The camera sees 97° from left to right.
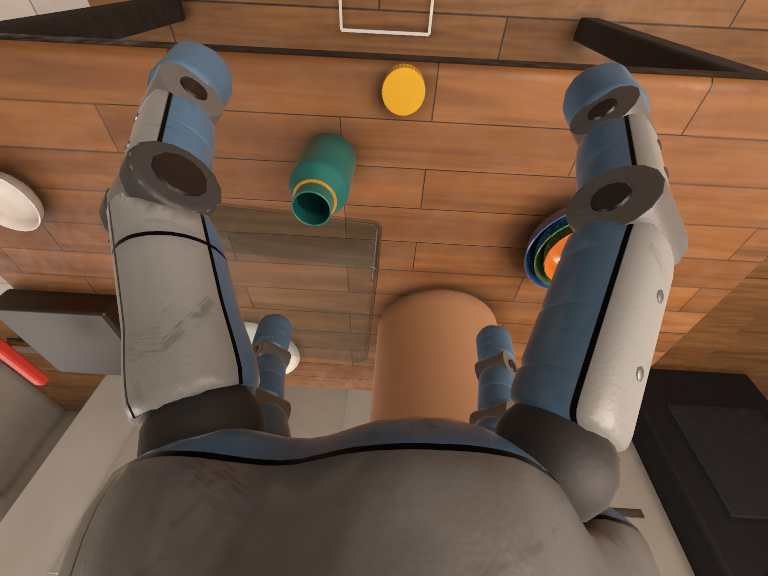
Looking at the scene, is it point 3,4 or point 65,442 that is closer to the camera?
point 3,4

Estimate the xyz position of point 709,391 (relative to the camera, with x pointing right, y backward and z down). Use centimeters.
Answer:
(193.5, -202.2, 61.5)

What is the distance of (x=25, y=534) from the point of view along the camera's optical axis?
157.9 centimetres

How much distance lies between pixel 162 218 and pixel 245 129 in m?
0.443

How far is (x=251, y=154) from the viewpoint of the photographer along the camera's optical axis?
450 mm

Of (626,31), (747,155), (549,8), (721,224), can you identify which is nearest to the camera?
(747,155)

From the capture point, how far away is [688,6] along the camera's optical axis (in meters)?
0.942

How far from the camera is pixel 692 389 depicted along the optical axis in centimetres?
202.7

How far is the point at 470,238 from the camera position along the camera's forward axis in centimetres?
52.7

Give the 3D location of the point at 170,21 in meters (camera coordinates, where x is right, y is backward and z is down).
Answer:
(-0.591, -0.942, -0.738)

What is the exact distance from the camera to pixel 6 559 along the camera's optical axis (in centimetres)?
151.3

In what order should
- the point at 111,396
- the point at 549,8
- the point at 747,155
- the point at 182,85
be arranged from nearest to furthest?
the point at 182,85 < the point at 747,155 < the point at 549,8 < the point at 111,396

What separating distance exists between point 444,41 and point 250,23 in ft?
1.909

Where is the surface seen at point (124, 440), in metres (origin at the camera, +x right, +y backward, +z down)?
(-1.445, -1.894, 0.849)

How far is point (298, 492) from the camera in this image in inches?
1.29

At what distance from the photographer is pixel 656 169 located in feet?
0.179

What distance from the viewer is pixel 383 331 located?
596 mm

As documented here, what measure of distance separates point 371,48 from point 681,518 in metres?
2.433

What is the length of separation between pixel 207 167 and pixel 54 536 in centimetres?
243.1

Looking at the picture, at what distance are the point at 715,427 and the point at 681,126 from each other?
7.397 ft

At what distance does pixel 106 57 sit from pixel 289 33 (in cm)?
82.4

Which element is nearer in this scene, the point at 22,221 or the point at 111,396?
the point at 22,221

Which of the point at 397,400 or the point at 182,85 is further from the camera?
the point at 397,400
